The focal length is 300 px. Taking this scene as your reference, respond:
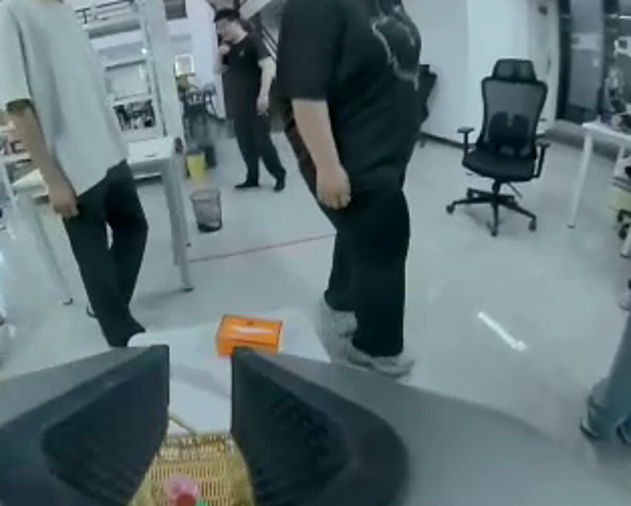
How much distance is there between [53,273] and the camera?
1222 millimetres

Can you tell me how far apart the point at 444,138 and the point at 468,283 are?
3.246 meters

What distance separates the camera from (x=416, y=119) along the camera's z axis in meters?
0.918

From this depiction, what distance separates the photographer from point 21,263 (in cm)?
158.6

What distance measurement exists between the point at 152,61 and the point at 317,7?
298.1cm

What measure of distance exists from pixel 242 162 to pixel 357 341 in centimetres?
302.4

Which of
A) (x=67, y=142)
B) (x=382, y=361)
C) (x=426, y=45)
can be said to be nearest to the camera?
(x=67, y=142)

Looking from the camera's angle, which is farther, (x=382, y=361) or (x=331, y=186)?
(x=382, y=361)

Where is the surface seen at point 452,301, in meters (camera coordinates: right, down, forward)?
(0.710, 0.254, 1.636)

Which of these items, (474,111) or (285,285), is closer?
(285,285)

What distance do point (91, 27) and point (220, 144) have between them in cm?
212.1

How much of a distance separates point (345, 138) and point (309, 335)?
551 millimetres

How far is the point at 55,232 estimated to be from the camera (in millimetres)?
1997

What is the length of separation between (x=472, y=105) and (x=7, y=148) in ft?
19.450

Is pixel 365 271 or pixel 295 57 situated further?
pixel 365 271

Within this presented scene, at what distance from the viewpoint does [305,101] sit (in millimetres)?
755

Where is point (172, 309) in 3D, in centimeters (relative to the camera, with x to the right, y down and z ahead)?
(-71.8, 31.6, 145.4)

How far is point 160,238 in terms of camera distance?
202.3 cm

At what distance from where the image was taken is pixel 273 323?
75.4 cm

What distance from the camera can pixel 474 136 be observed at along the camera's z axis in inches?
156.91

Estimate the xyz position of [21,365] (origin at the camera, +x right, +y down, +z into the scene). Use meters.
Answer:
(-1.297, 0.615, 0.957)

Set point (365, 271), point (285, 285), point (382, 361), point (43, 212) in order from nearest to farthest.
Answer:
1. point (365, 271)
2. point (382, 361)
3. point (285, 285)
4. point (43, 212)

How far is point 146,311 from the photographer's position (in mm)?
1417
